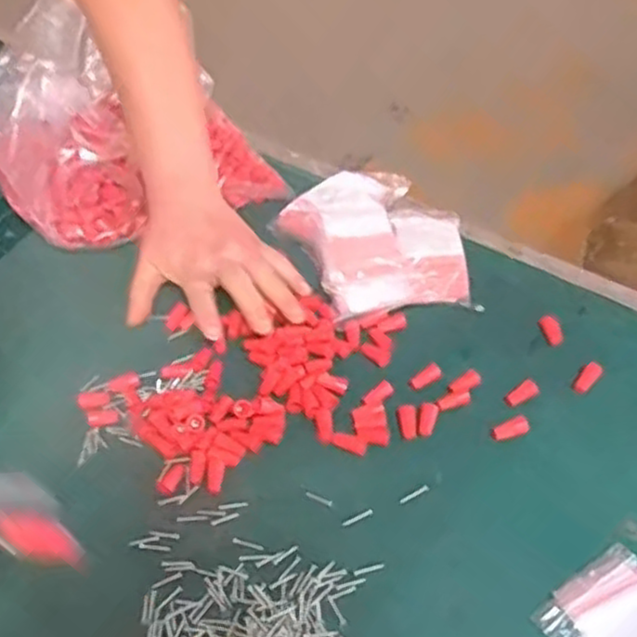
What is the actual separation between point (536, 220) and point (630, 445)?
1905mm

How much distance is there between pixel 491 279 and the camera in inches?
24.59

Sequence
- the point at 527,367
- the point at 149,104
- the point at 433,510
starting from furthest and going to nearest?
the point at 149,104 → the point at 527,367 → the point at 433,510

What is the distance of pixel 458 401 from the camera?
1.722 feet

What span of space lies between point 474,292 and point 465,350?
0.063 metres

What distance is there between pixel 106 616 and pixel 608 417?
0.360 metres

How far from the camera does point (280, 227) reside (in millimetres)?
665

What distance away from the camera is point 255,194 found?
27.50 inches

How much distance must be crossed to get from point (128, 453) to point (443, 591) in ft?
0.761

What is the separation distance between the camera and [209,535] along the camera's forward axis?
454 mm

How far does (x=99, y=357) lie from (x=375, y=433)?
271mm

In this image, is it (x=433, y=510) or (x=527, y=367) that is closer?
(x=433, y=510)

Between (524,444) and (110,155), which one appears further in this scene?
(110,155)

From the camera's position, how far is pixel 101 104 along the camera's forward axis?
0.711 metres

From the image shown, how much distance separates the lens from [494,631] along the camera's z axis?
403 mm

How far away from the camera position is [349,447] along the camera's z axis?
49.7 cm

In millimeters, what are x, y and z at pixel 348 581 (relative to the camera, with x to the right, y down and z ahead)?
(19, 160, 426)

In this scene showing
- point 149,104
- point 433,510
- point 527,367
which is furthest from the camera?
point 149,104

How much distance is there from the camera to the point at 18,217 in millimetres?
696

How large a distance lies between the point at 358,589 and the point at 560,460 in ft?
0.540

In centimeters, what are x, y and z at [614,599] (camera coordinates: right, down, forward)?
(17.0, 16.2, 41.1)

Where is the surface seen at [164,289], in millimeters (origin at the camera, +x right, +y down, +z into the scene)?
(-131, -22, 628)
